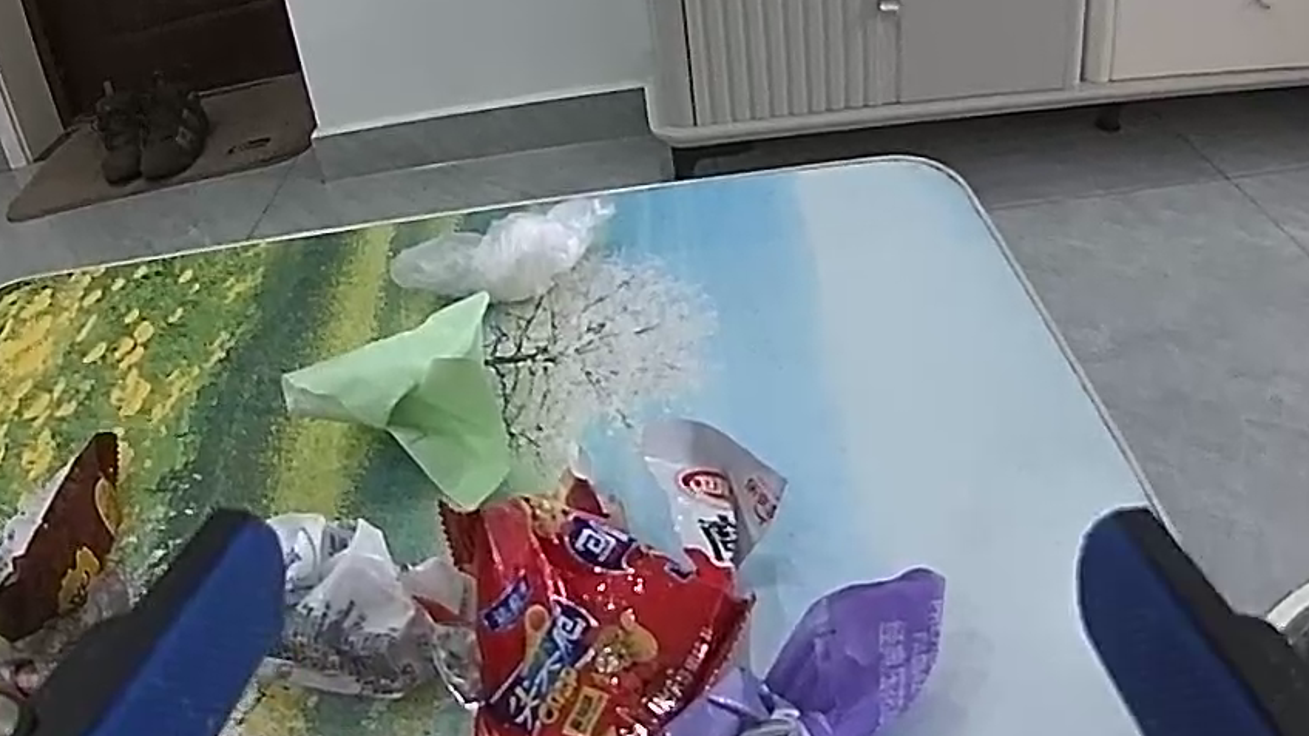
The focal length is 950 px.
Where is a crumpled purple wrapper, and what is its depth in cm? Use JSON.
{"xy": [806, 727], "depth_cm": 19.3}
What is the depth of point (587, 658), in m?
0.21
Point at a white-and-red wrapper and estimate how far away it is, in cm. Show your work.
Pixel: (721, 488)
Endpoints: (640, 439), (763, 535)
Span in pixels = √((763 − 640)² + (535 − 439)²) = 156 px
Real span ≈ 4.7 cm
Depth = focal length × real span ÷ span in pixels = 950 × 4.7 ÷ 156 = 28.6 cm
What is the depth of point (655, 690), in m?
0.20
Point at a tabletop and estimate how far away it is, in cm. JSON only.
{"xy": [1007, 434], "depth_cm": 31.1}
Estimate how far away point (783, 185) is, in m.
0.47
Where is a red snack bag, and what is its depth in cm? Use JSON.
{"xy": [595, 665], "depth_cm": 21.0}
